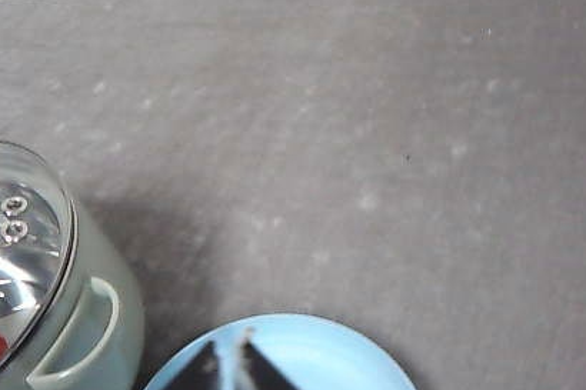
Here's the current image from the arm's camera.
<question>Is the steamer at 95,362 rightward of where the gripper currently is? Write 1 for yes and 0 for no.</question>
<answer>0</answer>
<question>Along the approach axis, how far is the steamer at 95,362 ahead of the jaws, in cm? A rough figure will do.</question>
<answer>About 19cm</answer>
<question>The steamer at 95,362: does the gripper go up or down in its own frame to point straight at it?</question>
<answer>Down</answer>
